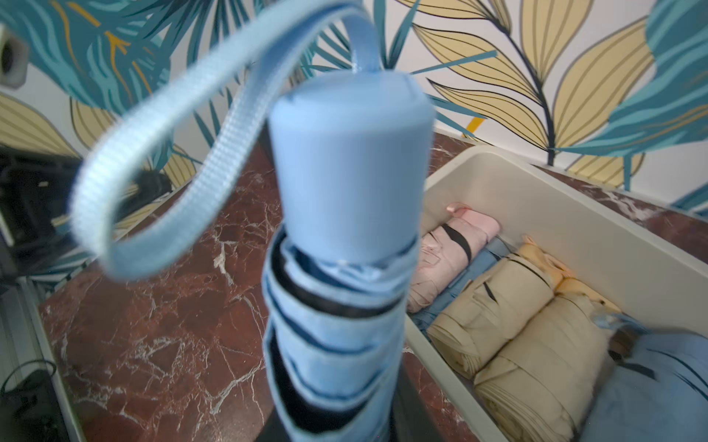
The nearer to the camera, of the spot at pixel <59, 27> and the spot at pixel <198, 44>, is the spot at pixel <59, 27>.
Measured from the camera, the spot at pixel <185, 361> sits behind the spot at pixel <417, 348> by 0.16 meters.
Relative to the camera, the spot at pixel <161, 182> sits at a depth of 0.17 meters.
